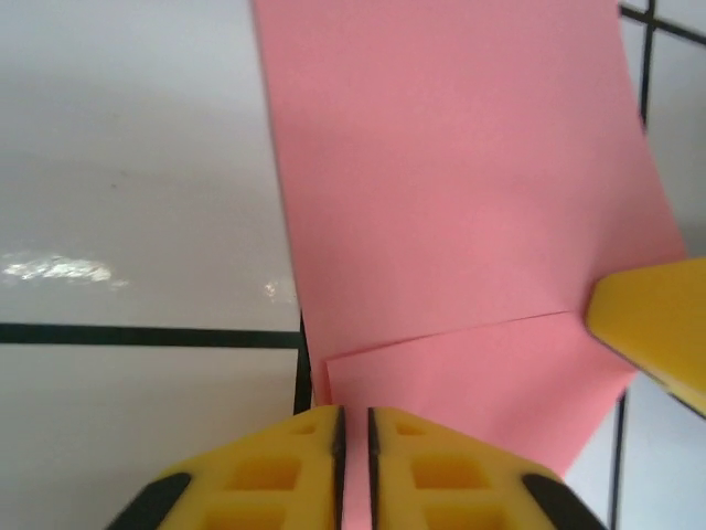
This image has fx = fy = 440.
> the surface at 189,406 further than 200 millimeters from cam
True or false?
false
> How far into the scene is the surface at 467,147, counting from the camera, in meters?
0.112 meters
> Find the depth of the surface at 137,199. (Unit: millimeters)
87 millimeters
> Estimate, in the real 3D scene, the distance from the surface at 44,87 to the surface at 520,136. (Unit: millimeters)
109 millimeters
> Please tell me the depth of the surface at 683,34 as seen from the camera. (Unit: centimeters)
13.8 centimeters
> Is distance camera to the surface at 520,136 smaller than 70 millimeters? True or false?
false
